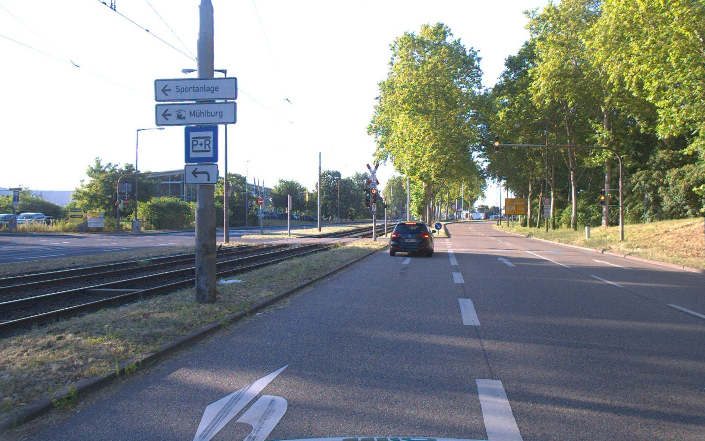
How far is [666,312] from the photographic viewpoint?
397 inches

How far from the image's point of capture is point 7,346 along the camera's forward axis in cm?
646

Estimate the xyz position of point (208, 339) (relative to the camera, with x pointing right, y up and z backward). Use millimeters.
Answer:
(-1873, -1465, -7423)

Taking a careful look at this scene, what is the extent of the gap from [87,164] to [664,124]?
5344cm

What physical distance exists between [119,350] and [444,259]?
1805 centimetres

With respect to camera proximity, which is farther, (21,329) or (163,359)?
(21,329)

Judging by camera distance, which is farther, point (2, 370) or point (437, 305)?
point (437, 305)

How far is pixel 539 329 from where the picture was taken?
8559 mm

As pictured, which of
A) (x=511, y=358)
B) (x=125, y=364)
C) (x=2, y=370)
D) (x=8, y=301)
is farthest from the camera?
(x=8, y=301)

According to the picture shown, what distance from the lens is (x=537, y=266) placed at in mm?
20052

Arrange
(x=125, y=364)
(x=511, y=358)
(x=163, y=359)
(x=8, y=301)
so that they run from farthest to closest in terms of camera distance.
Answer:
(x=8, y=301), (x=511, y=358), (x=163, y=359), (x=125, y=364)

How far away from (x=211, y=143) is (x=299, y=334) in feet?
11.9

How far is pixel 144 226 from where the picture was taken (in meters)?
65.6

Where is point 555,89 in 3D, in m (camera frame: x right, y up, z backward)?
(17.86, 11.01, -53.85)

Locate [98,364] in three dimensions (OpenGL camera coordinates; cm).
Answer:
(-248, -134, -568)

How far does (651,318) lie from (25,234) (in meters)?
54.3

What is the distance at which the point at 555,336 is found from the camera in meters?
7.94

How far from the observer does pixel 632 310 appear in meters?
10.3

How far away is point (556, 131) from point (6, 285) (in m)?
64.5

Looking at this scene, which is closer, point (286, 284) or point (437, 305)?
point (437, 305)

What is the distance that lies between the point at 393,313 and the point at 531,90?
144 feet

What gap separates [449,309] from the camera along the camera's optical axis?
1022 centimetres

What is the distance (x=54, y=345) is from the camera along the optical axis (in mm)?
6270
